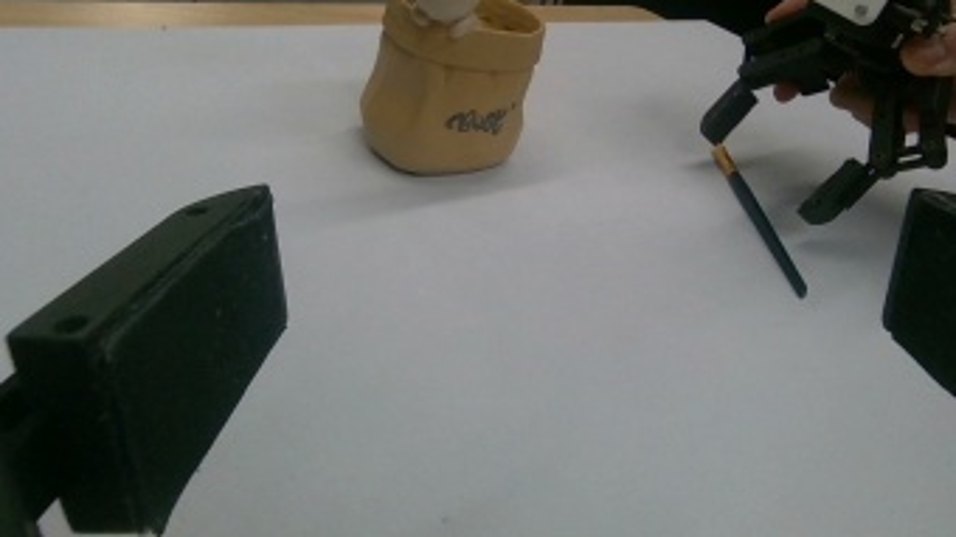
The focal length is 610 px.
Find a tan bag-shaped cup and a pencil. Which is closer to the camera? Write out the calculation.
Tan bag-shaped cup: at (448, 85), depth ~ 27.8 cm
Pencil: at (721, 153), depth ~ 40.2 cm
Compare the depths: 27.8 < 40.2
Answer: tan bag-shaped cup
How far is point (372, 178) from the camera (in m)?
0.29
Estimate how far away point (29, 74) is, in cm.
29.6
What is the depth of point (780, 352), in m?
0.26
